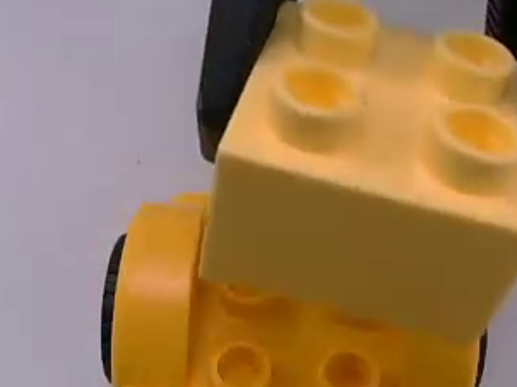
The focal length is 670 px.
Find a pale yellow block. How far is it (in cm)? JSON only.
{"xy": [374, 189], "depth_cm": 6.7}
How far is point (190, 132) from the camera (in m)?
0.172
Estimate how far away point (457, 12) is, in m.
0.221
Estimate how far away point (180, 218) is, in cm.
10.9
